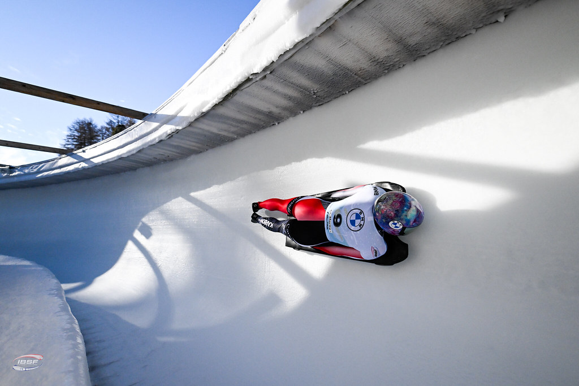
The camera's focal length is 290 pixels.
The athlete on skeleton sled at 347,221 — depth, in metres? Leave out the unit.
1.89
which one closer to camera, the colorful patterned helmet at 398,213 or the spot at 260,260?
colorful patterned helmet at 398,213
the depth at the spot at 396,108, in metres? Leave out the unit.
2.01
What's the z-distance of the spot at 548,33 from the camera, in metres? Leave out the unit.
1.50
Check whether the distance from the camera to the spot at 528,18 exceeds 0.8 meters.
Yes
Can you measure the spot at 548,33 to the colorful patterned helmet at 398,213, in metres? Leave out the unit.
1.19
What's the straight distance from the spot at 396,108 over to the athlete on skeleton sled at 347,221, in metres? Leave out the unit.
0.86
